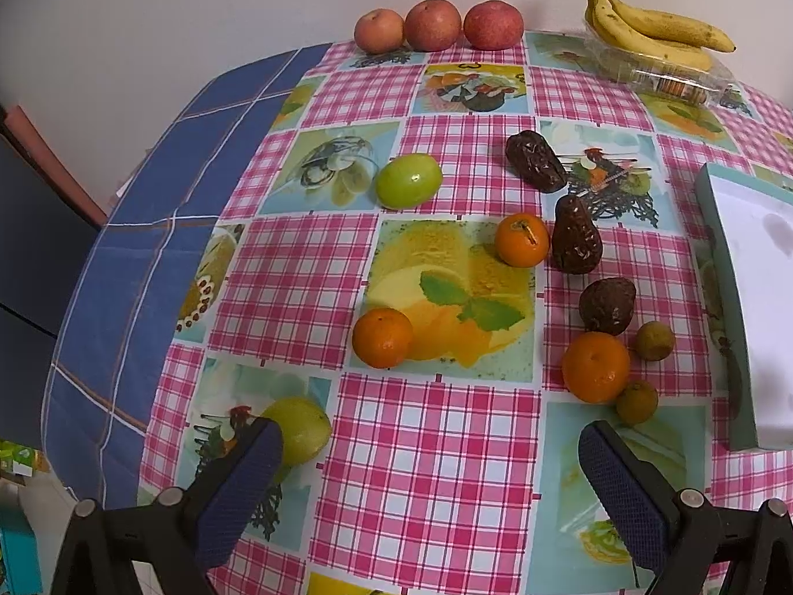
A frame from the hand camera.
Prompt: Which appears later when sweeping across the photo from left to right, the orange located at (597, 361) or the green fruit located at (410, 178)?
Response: The orange

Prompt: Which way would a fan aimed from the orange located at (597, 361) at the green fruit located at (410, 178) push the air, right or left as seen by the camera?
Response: Left

